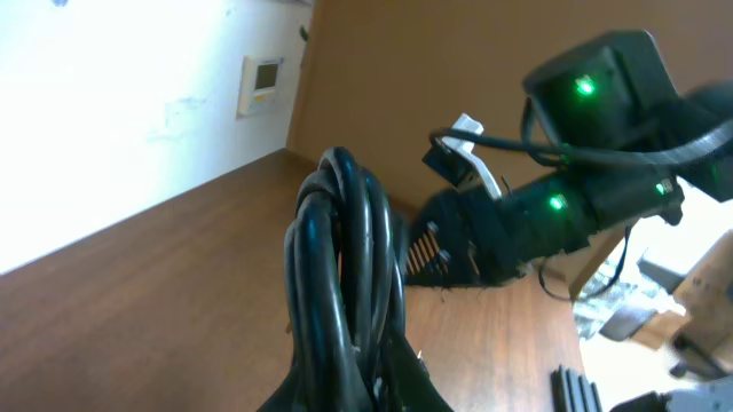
| camera-nearest of the point at (266, 349) and the point at (631, 358) | point at (266, 349) |
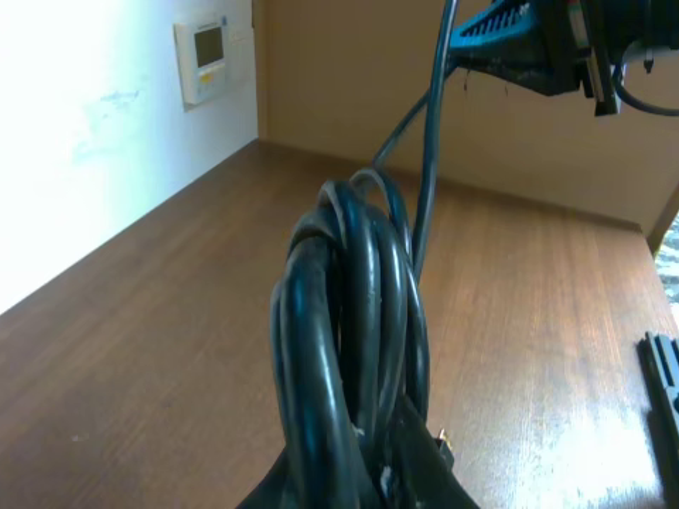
| camera-nearest of the point at (166, 316) and the point at (120, 166) | point at (166, 316) |
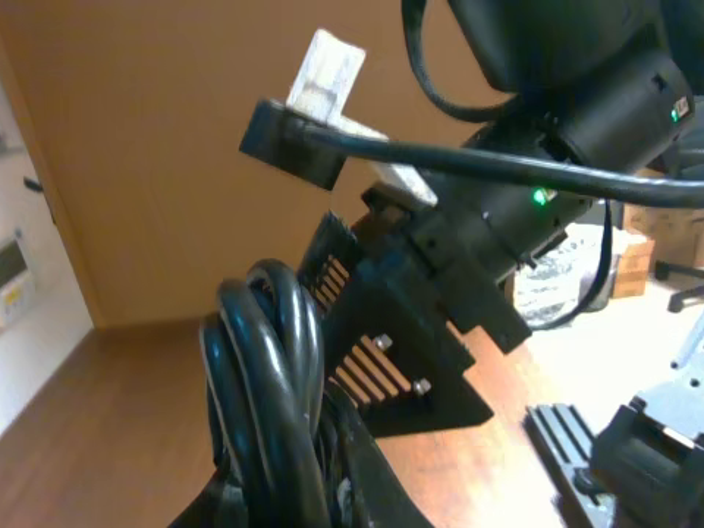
| camera-nearest of the point at (314, 148) and the point at (638, 228) | point at (314, 148) |
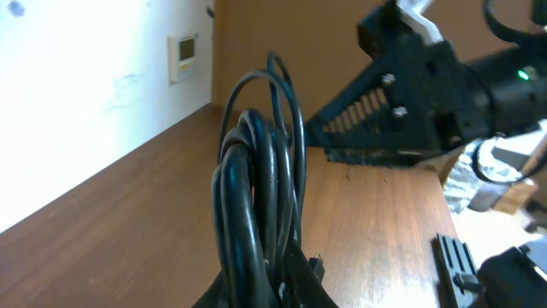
| camera-nearest of the point at (120, 288) and the point at (495, 120) | point at (495, 120) |
